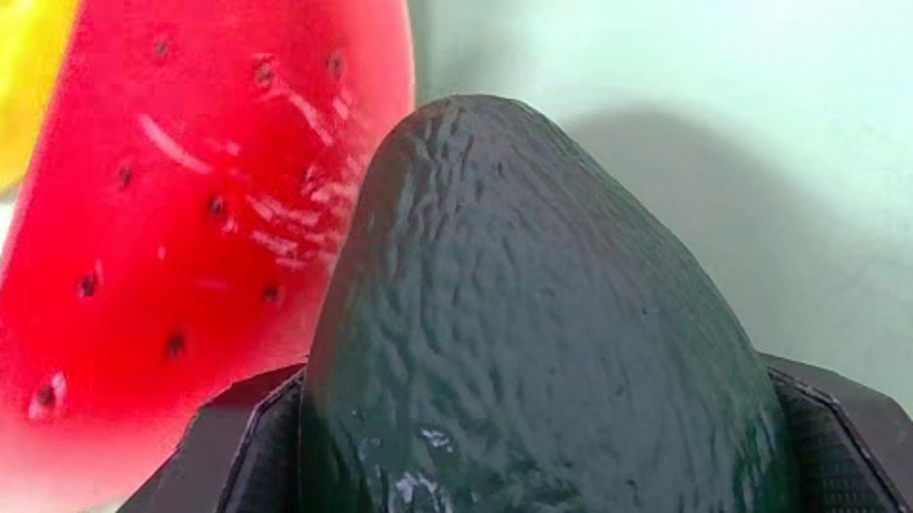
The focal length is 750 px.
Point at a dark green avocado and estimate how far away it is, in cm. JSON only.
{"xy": [554, 512], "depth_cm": 6.3}
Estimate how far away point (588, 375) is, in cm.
6.8
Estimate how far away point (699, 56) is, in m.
0.12
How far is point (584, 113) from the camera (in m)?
0.13
